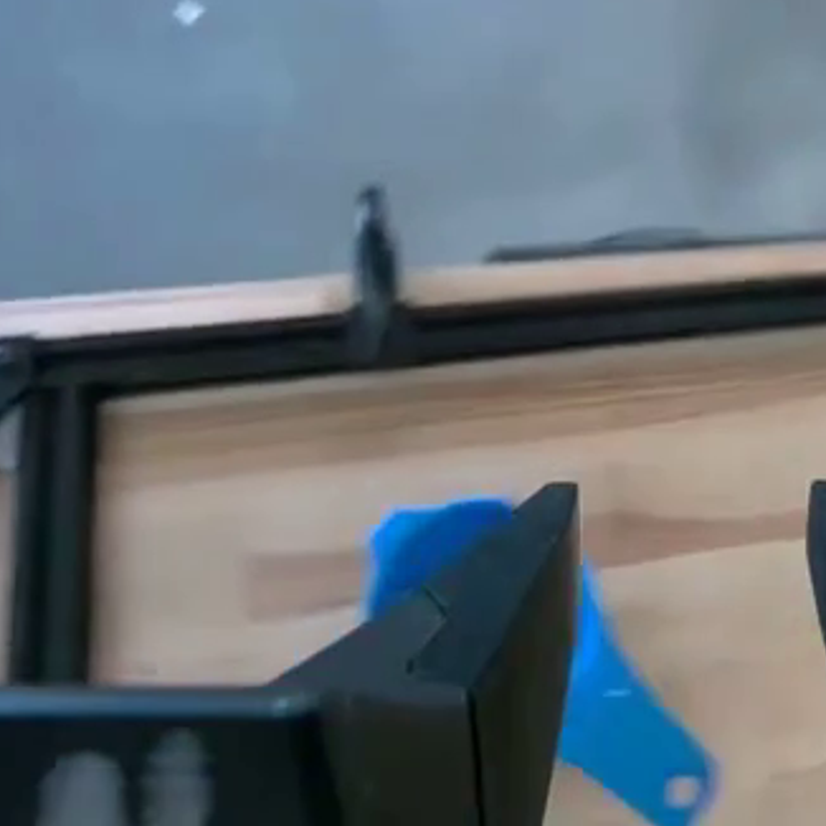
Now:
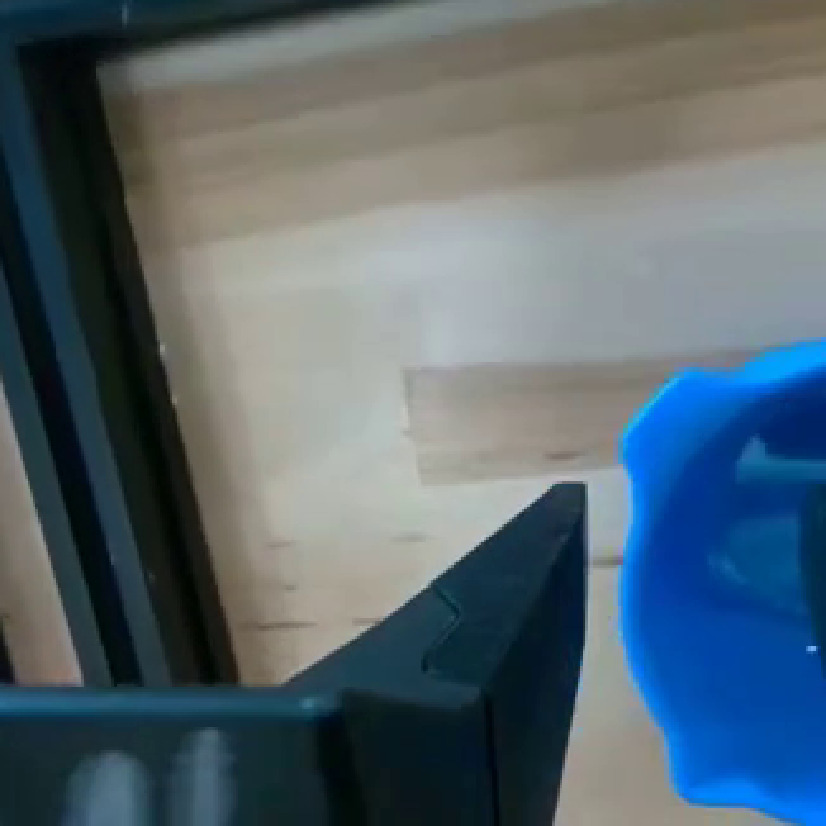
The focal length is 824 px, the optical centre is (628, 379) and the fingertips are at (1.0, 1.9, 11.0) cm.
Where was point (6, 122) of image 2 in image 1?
[64, 419]
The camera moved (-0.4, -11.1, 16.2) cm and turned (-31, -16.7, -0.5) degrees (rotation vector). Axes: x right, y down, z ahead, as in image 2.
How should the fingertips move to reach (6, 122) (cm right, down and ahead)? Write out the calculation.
Match in image 1: (64, 419)
Lens distortion: small
Without the rotation = (64, 419) rotated by (31, 16.7, 0.5) degrees = (325, -40)
Disparity in x = 325 − 6 = 319 px
Pixels from centre = 325 − 628 = -303 px
Depth = (focal length × move right − pixels from centre × move ahead) ÷ disparity = (824 × (-0.4) − (-303) × 16.2) ÷ 319 = (-329.6 − (-4908.6)) ÷ 319 = 4579 ÷ 319 = 14.4 cm
Right of the camera ≈ -11.0 cm
Down from the camera ≈ -4.6 cm
Offset = (right, down, depth) − fingertips = (-11.0, -4.6, 14.4) − (1.0, 1.9, 11.0) = (-12.0, -6.5, 3.4) cm
Between the fingers? no
